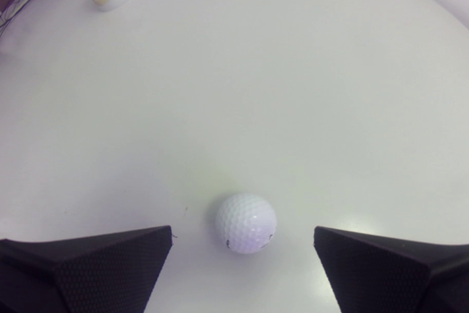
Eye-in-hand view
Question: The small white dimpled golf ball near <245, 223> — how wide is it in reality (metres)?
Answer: 0.042 m or so.

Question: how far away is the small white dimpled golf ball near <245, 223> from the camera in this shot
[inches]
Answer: The depth is 5.9 in.

